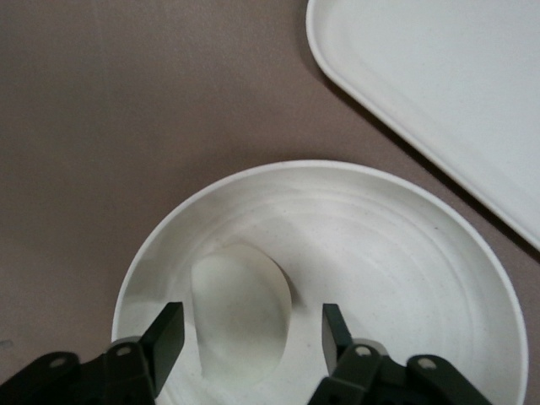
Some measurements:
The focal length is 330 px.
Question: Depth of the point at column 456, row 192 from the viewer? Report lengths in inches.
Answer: Depth: 6.4in.

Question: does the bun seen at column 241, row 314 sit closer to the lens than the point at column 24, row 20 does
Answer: Yes.

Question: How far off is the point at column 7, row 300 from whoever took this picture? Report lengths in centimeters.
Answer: 19.2cm.

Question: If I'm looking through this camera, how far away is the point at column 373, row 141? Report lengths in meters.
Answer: The depth is 0.163m.

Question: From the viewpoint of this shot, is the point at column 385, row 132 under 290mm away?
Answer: Yes.

